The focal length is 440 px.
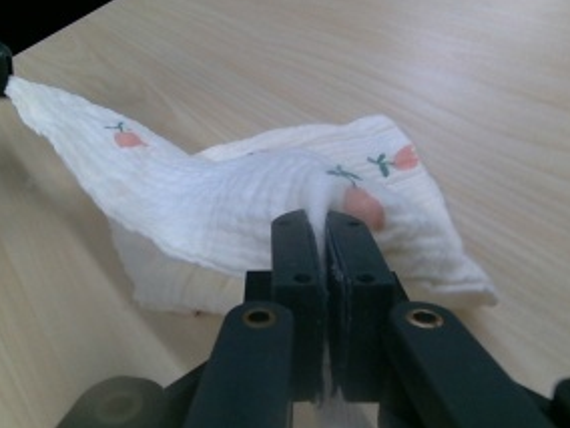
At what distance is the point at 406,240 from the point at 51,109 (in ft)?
0.590

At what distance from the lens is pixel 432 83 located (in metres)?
0.292

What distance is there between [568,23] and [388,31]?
121 millimetres

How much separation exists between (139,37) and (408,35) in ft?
0.887

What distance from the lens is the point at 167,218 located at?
15.8 centimetres

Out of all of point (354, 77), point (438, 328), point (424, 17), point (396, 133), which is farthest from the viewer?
point (424, 17)

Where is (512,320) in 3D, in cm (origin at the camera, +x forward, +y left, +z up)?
(18.2, -9.5, -4.4)

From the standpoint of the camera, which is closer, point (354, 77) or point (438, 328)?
point (438, 328)

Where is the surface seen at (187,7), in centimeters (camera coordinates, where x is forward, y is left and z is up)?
(46.6, 10.4, 22.1)

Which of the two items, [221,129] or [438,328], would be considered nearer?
[438,328]

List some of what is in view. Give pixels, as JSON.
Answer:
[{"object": "cloth", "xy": [223, 195]}]

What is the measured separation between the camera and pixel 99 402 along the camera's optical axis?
0.179 feet

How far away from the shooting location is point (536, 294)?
0.187 m

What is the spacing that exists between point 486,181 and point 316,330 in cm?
18.6

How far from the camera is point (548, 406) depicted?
0.056 meters

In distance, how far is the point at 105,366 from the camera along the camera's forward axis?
0.209 m

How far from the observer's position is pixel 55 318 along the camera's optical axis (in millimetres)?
236

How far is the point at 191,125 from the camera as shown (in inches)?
12.73
